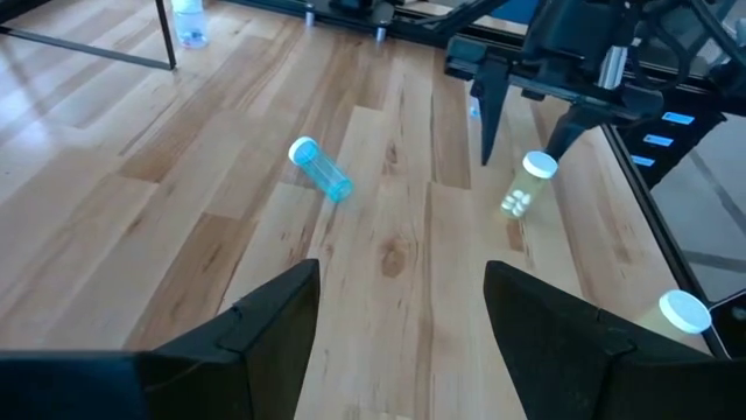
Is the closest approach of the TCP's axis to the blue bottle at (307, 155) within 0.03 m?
no

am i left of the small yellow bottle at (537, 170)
yes

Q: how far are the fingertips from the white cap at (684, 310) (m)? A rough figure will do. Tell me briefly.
Something like 0.22 m.

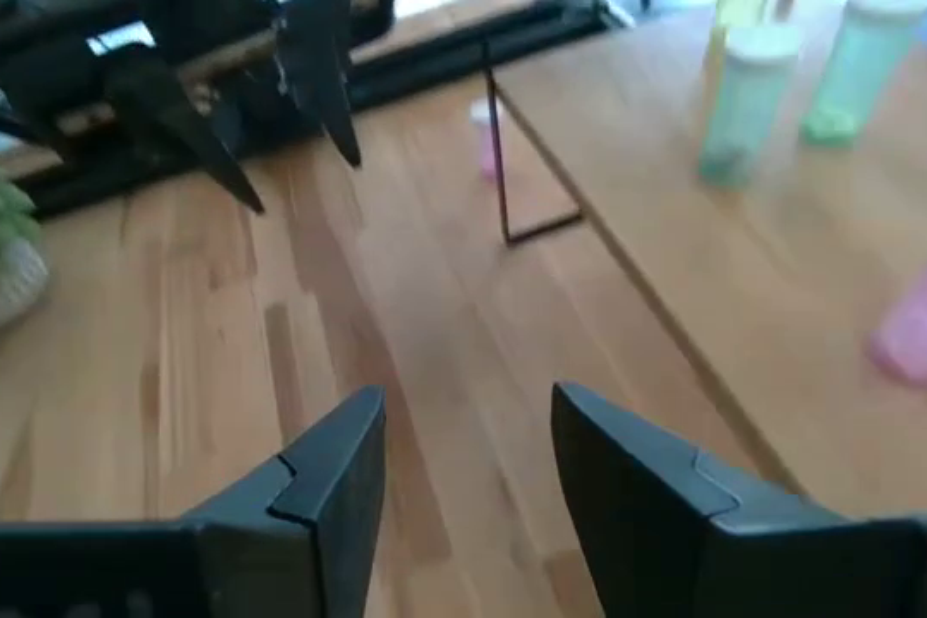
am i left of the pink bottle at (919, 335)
yes

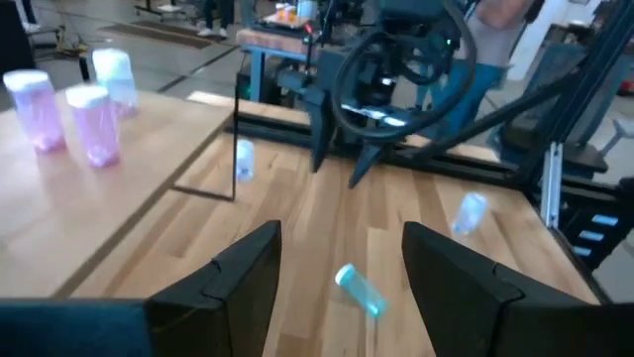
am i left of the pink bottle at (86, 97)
no

